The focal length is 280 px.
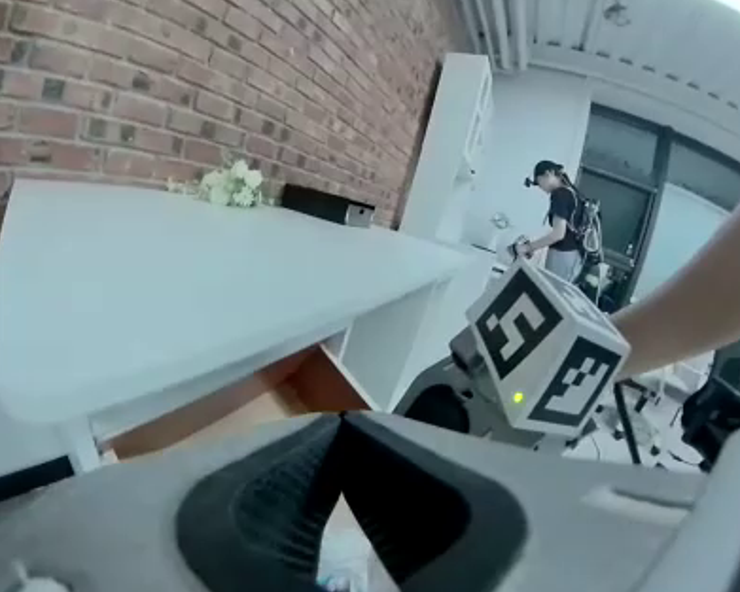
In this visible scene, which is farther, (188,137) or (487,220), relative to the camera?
(487,220)

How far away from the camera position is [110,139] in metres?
0.390

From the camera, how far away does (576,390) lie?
0.459 ft

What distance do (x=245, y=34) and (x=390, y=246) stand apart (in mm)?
675

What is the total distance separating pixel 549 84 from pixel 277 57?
9.446 feet

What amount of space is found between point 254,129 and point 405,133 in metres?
1.064

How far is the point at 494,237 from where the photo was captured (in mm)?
2167

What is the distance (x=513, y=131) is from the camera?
2.379 metres

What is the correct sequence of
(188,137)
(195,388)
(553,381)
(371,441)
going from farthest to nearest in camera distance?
(188,137)
(195,388)
(553,381)
(371,441)

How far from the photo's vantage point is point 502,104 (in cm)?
235.3

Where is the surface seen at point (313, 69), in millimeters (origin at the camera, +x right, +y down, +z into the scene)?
(-171, -735, 757)

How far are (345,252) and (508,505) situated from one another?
438 mm

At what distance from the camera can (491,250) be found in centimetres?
208.0

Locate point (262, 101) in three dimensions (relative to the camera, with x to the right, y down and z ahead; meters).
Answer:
(-0.294, -0.546, 0.664)

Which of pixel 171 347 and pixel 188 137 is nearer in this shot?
pixel 171 347

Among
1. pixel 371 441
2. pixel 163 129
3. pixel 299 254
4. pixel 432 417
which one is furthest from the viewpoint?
pixel 163 129

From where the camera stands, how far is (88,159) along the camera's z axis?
14.49 inches

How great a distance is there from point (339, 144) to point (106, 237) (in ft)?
3.274

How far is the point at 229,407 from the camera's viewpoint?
1.027ft

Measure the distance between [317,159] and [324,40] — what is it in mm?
418

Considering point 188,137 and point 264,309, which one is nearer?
point 264,309

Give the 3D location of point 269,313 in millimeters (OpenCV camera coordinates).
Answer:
(-86, 15, 238)

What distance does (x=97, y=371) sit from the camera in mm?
115
